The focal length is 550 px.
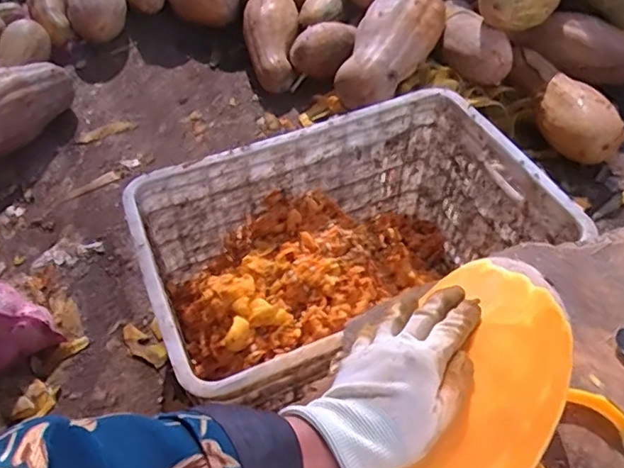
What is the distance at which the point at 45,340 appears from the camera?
0.86 meters

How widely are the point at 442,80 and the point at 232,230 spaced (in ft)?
2.06

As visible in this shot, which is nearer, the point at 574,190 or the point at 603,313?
the point at 603,313

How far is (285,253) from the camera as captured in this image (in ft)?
2.59

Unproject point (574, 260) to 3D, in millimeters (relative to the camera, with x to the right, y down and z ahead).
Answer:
(286, 29, 635)

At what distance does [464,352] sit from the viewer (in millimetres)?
398

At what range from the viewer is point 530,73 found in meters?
1.22

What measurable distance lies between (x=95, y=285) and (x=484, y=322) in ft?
2.43

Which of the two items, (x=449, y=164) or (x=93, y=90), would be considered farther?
(x=93, y=90)

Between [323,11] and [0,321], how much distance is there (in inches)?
37.49

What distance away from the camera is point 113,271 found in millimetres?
980

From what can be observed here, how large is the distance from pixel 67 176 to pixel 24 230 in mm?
141

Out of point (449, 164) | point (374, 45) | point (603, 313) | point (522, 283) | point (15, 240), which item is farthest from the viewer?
point (374, 45)

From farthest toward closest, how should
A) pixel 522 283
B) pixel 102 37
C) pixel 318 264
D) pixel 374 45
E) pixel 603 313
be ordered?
pixel 102 37
pixel 374 45
pixel 318 264
pixel 603 313
pixel 522 283

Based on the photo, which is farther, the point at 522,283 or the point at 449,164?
the point at 449,164

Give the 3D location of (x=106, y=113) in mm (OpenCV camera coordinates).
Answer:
(-458, -268, 1204)

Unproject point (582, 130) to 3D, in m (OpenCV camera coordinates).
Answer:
(0.498, -0.191, 1.078)

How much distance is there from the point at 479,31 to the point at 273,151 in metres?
0.63

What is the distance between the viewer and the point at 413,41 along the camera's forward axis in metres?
1.19

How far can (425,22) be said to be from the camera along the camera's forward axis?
1.19 meters

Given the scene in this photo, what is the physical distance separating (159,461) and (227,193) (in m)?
0.55

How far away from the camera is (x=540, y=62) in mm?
1225

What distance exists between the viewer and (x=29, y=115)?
1.05 meters
